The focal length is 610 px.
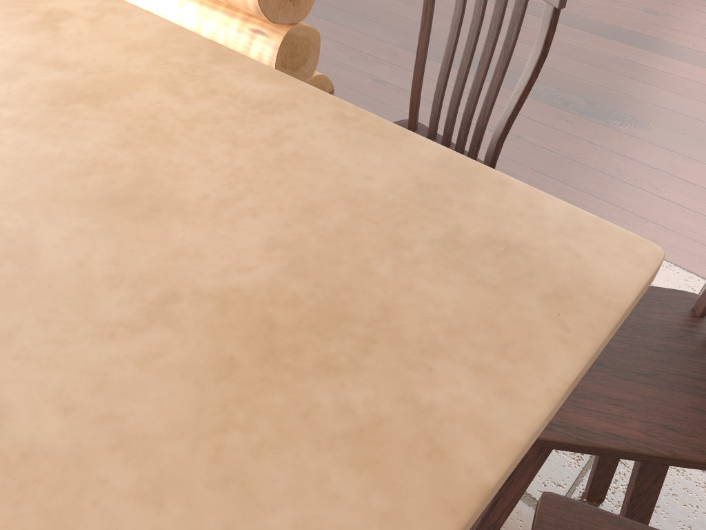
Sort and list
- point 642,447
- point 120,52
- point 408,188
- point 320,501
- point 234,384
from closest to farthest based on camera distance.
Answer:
point 320,501 → point 234,384 → point 408,188 → point 642,447 → point 120,52

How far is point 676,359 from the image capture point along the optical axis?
1122 mm

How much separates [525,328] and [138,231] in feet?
1.62

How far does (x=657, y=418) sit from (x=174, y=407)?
0.83m

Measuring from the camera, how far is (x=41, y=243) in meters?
0.77

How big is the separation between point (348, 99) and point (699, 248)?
1.92 meters

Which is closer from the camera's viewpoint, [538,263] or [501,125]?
[538,263]

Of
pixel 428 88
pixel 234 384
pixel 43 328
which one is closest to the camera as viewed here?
pixel 234 384

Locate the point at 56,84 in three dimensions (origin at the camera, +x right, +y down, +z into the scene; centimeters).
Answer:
(-51, -31, 106)

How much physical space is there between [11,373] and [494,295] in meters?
0.53

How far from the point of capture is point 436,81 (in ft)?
11.7

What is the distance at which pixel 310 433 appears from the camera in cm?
58

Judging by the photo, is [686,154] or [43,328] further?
[686,154]

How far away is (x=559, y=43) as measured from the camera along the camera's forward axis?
12.7ft

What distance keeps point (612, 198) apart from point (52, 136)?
97.4 inches

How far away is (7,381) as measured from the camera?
0.63m

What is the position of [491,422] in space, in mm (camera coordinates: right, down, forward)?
(133, 151, 587)

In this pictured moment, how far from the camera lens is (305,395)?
612 mm

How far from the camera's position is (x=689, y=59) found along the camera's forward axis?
3.70m

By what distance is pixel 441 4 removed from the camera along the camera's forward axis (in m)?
4.31

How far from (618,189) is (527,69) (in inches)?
67.8

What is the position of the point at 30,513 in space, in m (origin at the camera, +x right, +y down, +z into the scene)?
(-0.28, 0.22, 0.53)

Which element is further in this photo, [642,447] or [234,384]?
[642,447]
